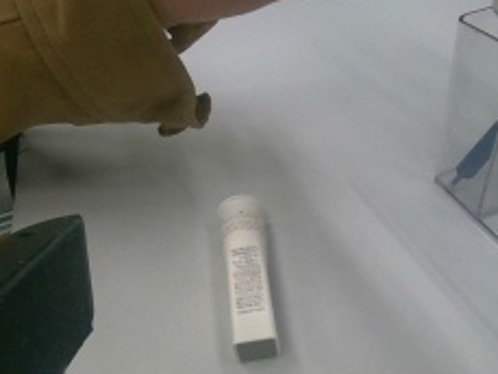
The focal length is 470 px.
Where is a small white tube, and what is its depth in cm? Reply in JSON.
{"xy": [240, 209], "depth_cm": 25.6}
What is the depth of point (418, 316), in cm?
22.5
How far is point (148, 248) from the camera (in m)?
0.28
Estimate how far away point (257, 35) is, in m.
0.48
